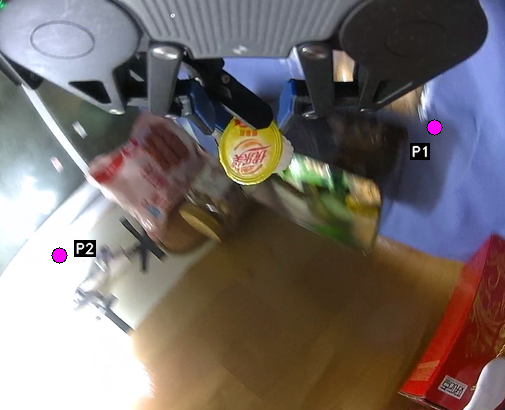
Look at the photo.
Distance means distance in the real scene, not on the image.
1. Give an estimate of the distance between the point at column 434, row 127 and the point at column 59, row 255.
It's about 89.1 cm.
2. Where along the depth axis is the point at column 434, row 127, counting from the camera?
Its depth is about 16.9 cm.
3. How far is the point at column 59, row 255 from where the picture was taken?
I'd estimate 59.5 cm.
